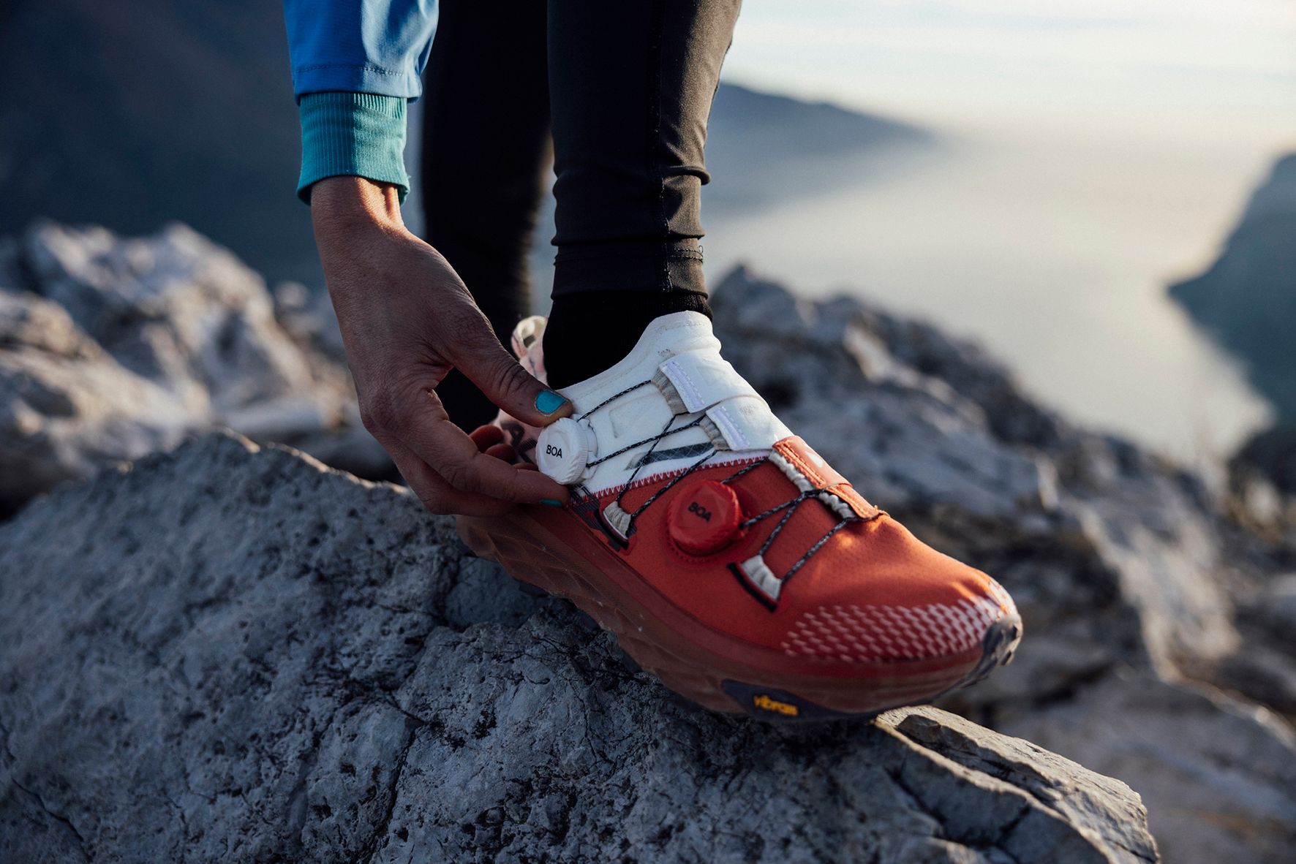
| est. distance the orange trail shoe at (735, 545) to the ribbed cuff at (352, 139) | 0.258 m |
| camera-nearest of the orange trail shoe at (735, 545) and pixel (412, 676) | the orange trail shoe at (735, 545) |
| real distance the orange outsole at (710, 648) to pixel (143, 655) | 0.368 m |
